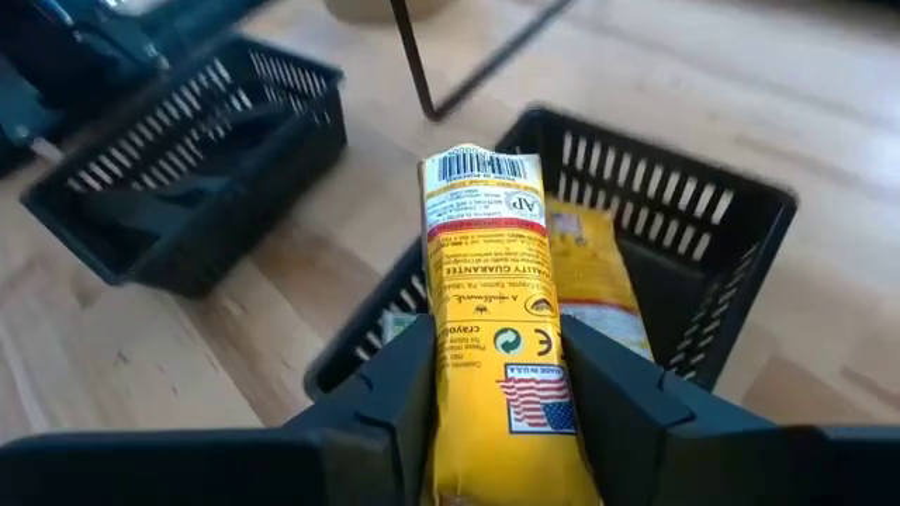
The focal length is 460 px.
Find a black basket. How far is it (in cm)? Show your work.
Pixel: (161, 203)
Edges: (91, 267), (301, 58)
Apparent size = sqrt((301 - 91)^2 + (267 - 58)^2) = 296 px
Real size: about 15.5 cm
Distance from the camera = focal length * real size / apparent size = 460 * 15.5 / 296 = 24.1 cm
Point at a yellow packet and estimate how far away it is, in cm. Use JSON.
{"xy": [508, 461], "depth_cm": 7.5}
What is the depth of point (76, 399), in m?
0.23
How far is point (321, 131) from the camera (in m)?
0.26
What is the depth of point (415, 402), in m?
0.07
